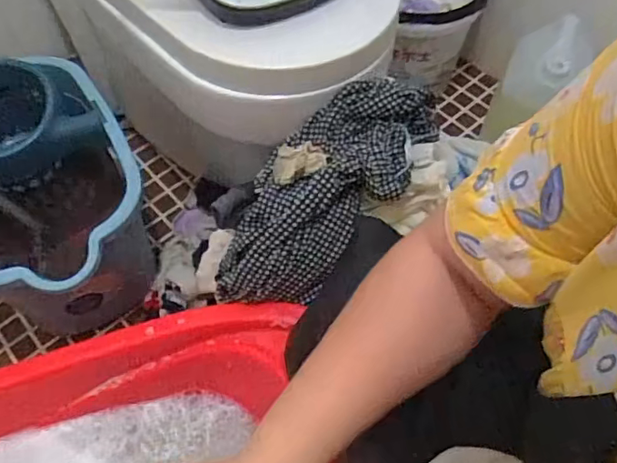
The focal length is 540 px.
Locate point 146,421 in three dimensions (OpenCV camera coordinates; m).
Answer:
(-0.219, 0.257, 0.719)

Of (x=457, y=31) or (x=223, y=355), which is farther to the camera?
(x=457, y=31)

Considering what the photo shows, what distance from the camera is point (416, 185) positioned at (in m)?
0.691

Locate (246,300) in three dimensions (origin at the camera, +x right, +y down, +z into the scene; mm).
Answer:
(-77, 86, 667)

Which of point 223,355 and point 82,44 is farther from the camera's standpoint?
point 82,44

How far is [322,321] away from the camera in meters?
0.663

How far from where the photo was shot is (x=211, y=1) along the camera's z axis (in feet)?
2.178

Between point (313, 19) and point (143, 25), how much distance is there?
22.7cm

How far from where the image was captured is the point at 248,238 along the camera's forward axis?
66.2cm

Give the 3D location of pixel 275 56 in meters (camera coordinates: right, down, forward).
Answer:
(-0.039, -0.209, 0.645)

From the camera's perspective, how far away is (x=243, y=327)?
26.58 inches

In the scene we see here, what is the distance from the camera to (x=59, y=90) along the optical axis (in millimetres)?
840

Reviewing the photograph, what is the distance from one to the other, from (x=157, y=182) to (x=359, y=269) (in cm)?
57.7

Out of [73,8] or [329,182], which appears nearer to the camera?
[329,182]

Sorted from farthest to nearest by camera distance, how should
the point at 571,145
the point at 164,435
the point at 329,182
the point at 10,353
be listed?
the point at 10,353, the point at 164,435, the point at 329,182, the point at 571,145

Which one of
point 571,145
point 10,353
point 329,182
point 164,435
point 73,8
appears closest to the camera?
point 571,145

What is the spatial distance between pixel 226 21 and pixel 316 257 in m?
0.310

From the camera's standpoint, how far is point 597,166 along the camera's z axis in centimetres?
27.9

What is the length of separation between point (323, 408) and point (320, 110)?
0.422 meters

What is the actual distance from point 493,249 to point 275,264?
353 millimetres

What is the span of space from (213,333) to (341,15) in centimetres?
43.1

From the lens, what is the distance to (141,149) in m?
1.129

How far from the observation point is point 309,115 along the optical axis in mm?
704
